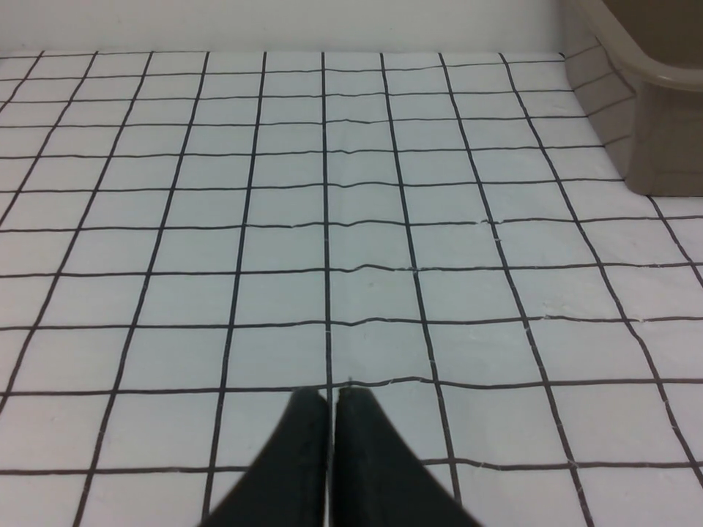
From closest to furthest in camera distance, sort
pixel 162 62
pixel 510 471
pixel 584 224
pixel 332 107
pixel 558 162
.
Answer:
pixel 510 471 → pixel 584 224 → pixel 558 162 → pixel 332 107 → pixel 162 62

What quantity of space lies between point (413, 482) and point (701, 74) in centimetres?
31.2

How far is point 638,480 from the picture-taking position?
0.807ft

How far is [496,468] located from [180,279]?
171mm

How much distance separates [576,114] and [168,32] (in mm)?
301

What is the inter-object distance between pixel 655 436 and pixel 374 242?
155mm

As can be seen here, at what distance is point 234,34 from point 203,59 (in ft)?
0.098

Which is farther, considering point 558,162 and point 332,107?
point 332,107

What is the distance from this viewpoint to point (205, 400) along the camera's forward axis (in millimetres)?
269

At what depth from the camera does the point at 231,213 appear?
0.362 meters

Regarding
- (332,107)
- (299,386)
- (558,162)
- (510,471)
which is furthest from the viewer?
(332,107)

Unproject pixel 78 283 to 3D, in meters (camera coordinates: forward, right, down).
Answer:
(0.318, -0.133, 0.010)

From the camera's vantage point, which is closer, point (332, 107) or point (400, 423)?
point (400, 423)

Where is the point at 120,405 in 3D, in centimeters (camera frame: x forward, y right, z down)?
(26.6, -9.4, 5.8)

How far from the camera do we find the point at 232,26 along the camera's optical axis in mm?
498

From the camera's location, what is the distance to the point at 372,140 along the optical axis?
1.374ft

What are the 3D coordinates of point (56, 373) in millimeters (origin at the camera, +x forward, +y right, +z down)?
(277, -126, 47)

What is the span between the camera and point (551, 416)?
266 millimetres

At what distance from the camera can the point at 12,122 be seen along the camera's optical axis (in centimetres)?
43.0

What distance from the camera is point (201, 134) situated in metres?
0.424

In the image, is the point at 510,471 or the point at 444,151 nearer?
the point at 510,471

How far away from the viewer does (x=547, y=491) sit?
0.794ft

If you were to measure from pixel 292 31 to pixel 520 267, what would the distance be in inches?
10.89
